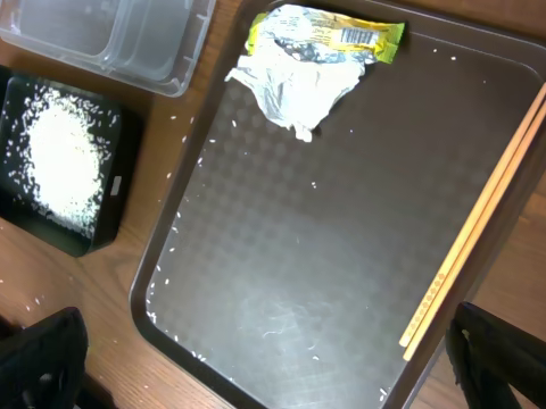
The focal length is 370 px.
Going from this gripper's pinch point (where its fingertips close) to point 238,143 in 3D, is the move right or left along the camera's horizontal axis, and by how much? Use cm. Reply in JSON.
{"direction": "left", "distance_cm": 3.3}

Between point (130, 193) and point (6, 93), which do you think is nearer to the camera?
point (130, 193)

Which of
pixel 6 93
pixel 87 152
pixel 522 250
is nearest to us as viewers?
pixel 522 250

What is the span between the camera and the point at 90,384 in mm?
464

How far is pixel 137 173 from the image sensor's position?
0.43 metres

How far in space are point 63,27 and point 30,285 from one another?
35.0cm

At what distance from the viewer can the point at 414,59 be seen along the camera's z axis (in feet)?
1.05

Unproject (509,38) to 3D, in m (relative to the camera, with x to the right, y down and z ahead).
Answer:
(0.186, -0.131, 0.294)

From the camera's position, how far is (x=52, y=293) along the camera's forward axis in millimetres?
484

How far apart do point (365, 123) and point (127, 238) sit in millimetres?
299

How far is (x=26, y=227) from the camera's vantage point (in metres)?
0.45

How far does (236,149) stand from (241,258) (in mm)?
113

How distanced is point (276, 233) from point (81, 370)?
28.0cm

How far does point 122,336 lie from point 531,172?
0.46 metres

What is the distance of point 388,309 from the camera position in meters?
0.33

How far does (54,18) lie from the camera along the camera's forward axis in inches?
18.39

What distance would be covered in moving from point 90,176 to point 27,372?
424 mm

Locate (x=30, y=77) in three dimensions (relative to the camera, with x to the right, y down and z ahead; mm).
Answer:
(-331, -173, 486)

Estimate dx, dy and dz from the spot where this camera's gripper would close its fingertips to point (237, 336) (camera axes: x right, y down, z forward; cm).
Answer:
(-3.4, 10.5, 29.2)

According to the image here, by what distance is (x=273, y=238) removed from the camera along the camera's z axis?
1.215ft

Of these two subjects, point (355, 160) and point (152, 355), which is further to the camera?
point (152, 355)

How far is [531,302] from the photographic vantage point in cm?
29.8

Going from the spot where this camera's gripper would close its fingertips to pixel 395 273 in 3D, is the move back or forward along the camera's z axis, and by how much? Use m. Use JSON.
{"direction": "forward", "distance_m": 0.236}

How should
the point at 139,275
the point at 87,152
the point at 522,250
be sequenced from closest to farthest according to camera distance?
the point at 522,250 → the point at 139,275 → the point at 87,152

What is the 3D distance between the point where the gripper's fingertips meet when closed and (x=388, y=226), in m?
0.26

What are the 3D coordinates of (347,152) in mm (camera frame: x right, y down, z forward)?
(69, -48, 343)
